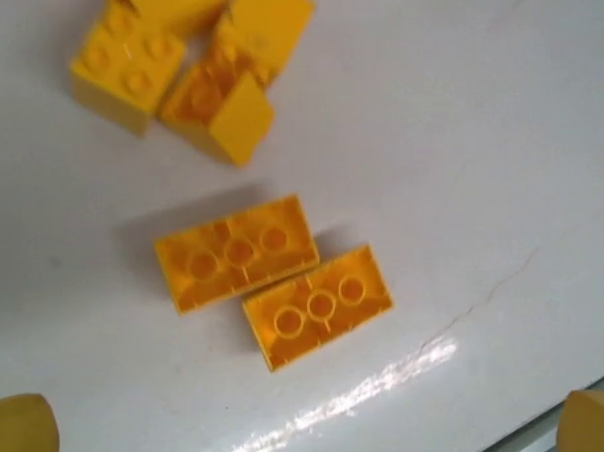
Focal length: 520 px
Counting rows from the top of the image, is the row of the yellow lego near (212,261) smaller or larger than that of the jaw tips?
smaller
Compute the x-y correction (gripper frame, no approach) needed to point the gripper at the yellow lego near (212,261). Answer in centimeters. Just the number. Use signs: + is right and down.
(-3.7, 3.2)
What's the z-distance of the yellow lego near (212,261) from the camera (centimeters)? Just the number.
21.1
